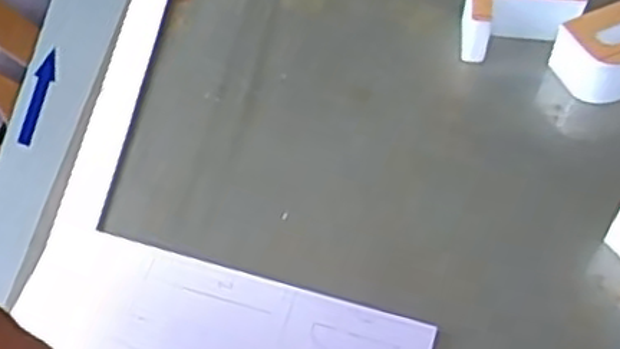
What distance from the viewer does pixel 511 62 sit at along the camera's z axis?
670 millimetres

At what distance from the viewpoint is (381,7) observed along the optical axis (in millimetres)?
679

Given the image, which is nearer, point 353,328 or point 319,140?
point 353,328

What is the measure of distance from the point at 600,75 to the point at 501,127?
0.076 metres

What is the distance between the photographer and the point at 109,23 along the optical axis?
164.2 cm

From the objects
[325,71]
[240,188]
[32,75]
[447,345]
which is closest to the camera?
[447,345]

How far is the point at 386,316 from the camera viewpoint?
52.4 centimetres

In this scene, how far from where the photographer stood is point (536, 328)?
534mm

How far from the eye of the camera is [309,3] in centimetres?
67.3

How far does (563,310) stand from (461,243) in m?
0.074

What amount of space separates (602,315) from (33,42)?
1.254 meters

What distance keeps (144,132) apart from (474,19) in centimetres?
24.3

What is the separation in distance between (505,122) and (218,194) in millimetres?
213

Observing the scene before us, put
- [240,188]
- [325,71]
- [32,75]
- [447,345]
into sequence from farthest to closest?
[32,75], [325,71], [240,188], [447,345]

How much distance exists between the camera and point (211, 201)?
1.884 ft

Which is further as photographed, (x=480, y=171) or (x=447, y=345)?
(x=480, y=171)

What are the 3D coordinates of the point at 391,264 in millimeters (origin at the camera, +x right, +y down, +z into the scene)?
(50, 56, 545)

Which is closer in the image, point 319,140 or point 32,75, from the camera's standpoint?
point 319,140

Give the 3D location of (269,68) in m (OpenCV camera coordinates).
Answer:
(-0.030, -0.077, 0.639)

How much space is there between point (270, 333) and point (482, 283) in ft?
0.446

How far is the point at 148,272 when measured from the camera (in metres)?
0.542

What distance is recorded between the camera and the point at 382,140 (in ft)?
1.988

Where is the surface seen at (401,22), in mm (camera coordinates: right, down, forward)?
(69, -115, 670)
